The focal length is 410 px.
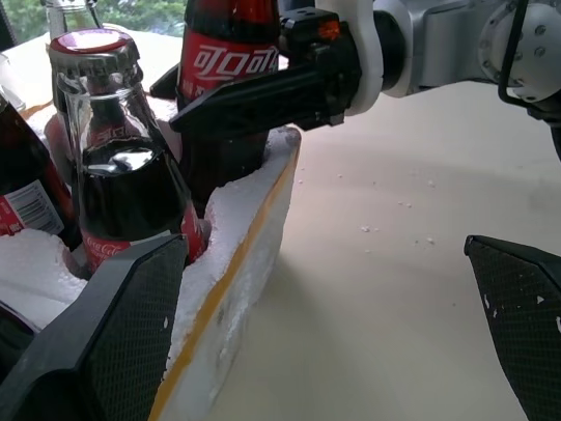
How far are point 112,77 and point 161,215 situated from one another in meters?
0.05

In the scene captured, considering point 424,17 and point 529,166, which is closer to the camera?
point 424,17

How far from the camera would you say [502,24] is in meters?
0.21

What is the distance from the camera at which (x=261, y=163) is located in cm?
21.3

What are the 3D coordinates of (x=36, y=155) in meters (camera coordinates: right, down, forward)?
(-0.107, -0.024, 0.181)

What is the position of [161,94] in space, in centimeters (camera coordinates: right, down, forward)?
(-7.2, -7.0, 24.8)

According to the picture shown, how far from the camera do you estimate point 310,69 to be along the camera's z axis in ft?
0.64

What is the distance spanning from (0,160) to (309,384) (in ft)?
0.59

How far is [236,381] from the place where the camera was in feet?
0.71

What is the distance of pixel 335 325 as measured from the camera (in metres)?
0.24

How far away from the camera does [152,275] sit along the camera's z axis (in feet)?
0.27

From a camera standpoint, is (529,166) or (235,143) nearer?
(235,143)

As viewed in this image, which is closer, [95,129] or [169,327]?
[169,327]

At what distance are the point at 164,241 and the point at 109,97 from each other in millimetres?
74

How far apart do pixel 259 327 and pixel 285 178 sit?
0.09 m

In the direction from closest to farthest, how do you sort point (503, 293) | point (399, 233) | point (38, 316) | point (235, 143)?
1. point (503, 293)
2. point (38, 316)
3. point (235, 143)
4. point (399, 233)

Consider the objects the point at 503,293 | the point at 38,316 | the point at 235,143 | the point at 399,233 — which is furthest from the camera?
the point at 399,233

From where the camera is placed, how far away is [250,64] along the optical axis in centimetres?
18.6

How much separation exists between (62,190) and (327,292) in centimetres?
16.1

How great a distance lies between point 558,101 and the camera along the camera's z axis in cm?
23.6

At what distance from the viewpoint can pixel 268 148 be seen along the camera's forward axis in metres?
0.22

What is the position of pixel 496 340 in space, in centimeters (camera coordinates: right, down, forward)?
(4.7, 2.9, 8.8)

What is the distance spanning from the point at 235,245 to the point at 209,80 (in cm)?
7.8
